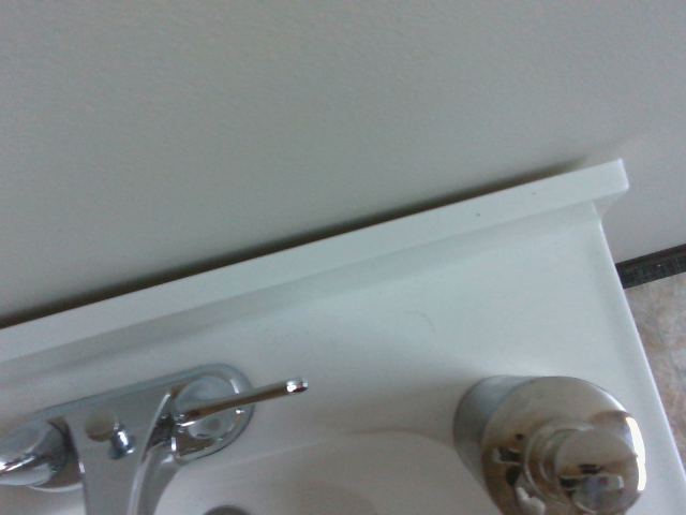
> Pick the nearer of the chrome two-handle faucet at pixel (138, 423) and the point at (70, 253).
The point at (70, 253) is closer.
